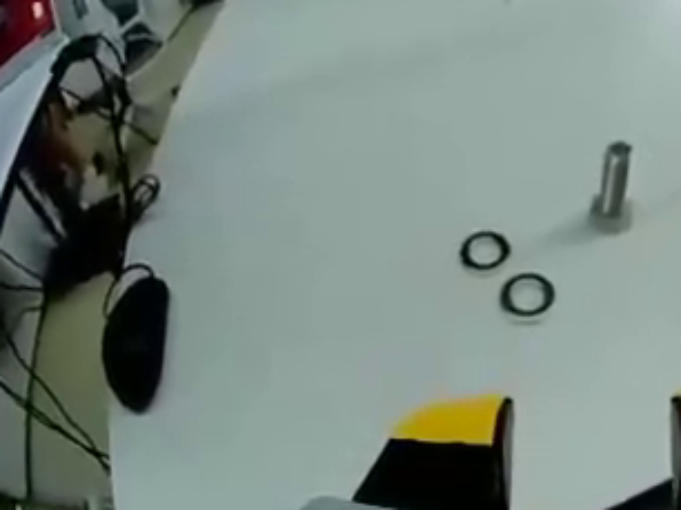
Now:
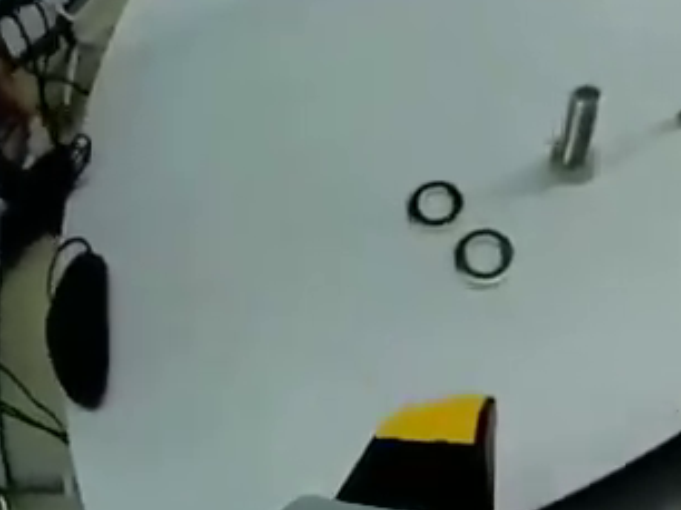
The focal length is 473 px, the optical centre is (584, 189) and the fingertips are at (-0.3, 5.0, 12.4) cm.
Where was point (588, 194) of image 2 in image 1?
[626, 243]
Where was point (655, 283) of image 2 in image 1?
out of view
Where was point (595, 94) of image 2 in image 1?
[627, 149]
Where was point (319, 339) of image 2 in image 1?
[367, 365]
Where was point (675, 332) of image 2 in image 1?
out of view
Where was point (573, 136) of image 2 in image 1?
[609, 189]
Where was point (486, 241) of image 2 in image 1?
[530, 283]
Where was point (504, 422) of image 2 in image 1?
[520, 425]
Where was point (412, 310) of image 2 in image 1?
[456, 344]
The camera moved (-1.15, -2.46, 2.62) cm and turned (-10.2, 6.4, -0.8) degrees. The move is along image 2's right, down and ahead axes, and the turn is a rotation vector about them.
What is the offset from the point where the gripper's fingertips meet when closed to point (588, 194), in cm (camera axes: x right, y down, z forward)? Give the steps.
Match in image 1: (626, 243)
Lens distortion: small
Without the rotation = (626, 243) rotated by (10.2, -6.4, 0.8) degrees = (573, 159)
Disparity in y = 159 − 194 = -35 px
Pixels from centre = 159 − 189 = -30 px
Depth = (focal length × move down − pixels from centre × move ahead) ÷ disparity = (473 × (-2.46) − (-30) × 2.62) ÷ (-35) = (-1163.58 − (-78.6)) ÷ (-35) = -1084.98 ÷ (-35) = 31.0 cm
Right of the camera = (x − centre x) × depth ÷ focal length = (588 − 584) × 31.0 ÷ 473 = 0.3 cm
Down from the camera = (y − centre y) × depth ÷ focal length = (194 − 189) × 31.0 ÷ 473 = 0.3 cm
Offset = (right, down, depth) − fingertips = (0.3, 0.3, 31.0) − (-0.3, 5.0, 12.4) = (0.6, -4.7, 18.6) cm
If I closed now, would that point be between the fingertips? no
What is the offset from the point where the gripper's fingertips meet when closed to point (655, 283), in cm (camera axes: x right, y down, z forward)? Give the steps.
Match in image 1: out of view, so can't triangulate
Estimated depth ≈ 28.2 cm
Right of the camera = (x − centre x) × depth ÷ focal length = (655 − 584) × 28.2 ÷ 473 = 4.2 cm
Down from the camera = (y − centre y) × depth ÷ focal length = (283 − 189) × 28.2 ÷ 473 = 5.6 cm
Offset = (right, down, depth) − fingertips = (4.2, 5.6, 28.2) − (-0.3, 5.0, 12.4) = (4.5, 0.6, 15.8) cm
If I closed now, would that point be between the fingertips? no
